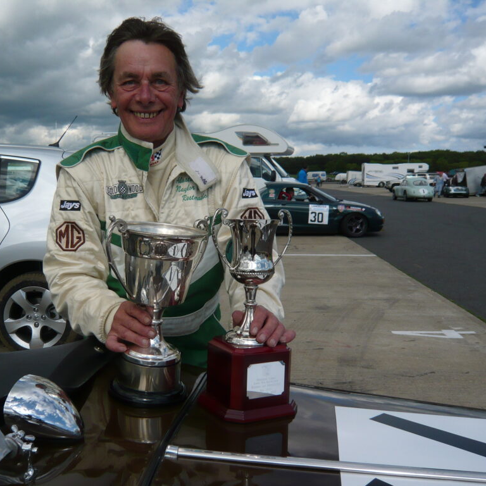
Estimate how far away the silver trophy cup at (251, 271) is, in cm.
127.0
